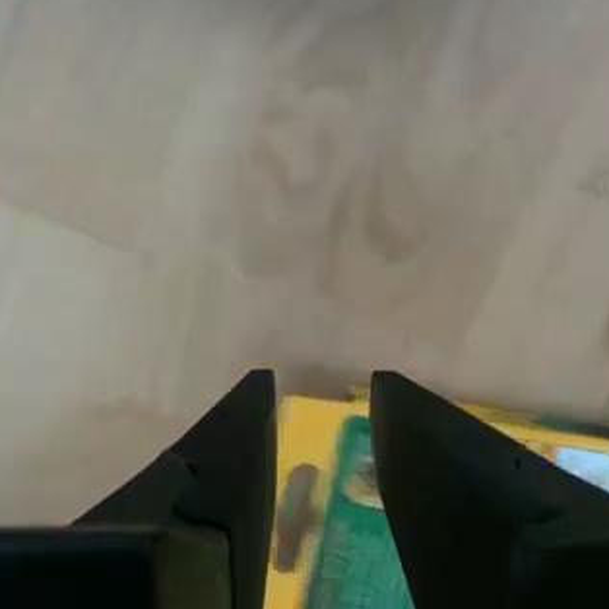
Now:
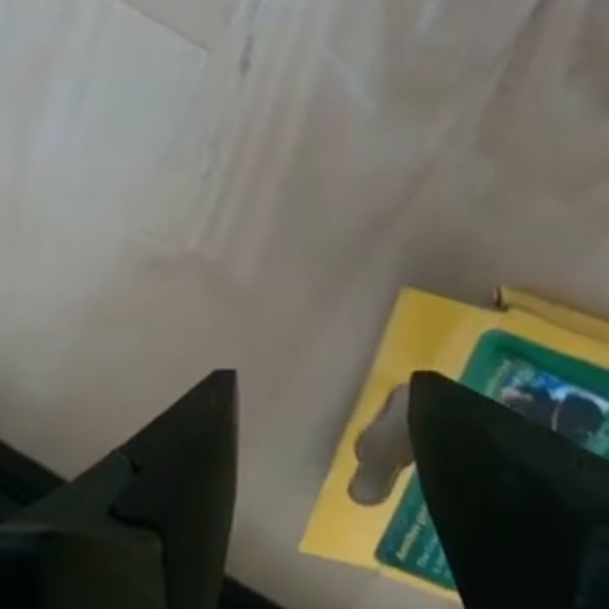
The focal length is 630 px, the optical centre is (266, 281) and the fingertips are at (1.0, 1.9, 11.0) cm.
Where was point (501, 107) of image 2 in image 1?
[327, 264]
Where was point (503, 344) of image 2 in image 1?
[357, 424]
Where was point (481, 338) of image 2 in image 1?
[342, 423]
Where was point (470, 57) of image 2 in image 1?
[301, 235]
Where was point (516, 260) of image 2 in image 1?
[356, 364]
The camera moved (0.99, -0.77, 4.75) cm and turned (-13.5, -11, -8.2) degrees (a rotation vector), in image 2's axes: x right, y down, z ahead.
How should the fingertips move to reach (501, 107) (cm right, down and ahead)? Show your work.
Same point in image 1: (327, 264)
Lens distortion: small
Corrected for the turn = (327, 264) rotated by (13.5, 11, 8.2) degrees = (471, 127)
Parallax in x = 471 - 501 = -30 px
Pixels from centre = 471 - 266 = 205 px
Depth = (focal length * move right - pixels from centre * move ahead) / parallax = (630 * 0.99 - 205 * 4.75) / (-30) = (623.7 - 973.75) / (-30) = -350.05 / (-30) = 11.7 cm
Right of the camera = (x - centre x) * depth / focal length = (501 - 266) * 11.7 / 630 = 4.4 cm
Down from the camera = (y - centre y) * depth / focal length = (107 - 281) * 11.7 / 630 = -3.2 cm
From the fingertips = (right, down, depth) - fingertips = (4.4, -3.2, 11.7) - (1.0, 1.9, 11.0) = (3.4, -5.1, 0.7) cm
Between the fingers? no
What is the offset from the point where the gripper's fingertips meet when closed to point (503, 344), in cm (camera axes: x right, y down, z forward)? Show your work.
Same point in image 1: (357, 424)
Lens distortion: small
Corrected for the turn = (357, 424) rotated by (13.5, 11, 8.2) degrees = (470, 297)
Parallax in y = 297 - 344 = -47 px
Pixels from centre = 297 - 281 = 16 px
Depth = (focal length * move down - pixels from centre * move ahead) / parallax = (630 * (-0.77) - 16 * 4.75) / (-47) = (-485.1 - 76) / (-47) = -561.1 / (-47) = 11.9 cm
Right of the camera = (x - centre x) * depth / focal length = (503 - 266) * 11.9 / 630 = 4.5 cm
Down from the camera = (y - centre y) * depth / focal length = (344 - 281) * 11.9 / 630 = 1.2 cm
From the fingertips = (right, down, depth) - fingertips = (4.5, 1.2, 11.9) - (1.0, 1.9, 11.0) = (3.5, -0.7, 0.9) cm
Between the fingers? maybe
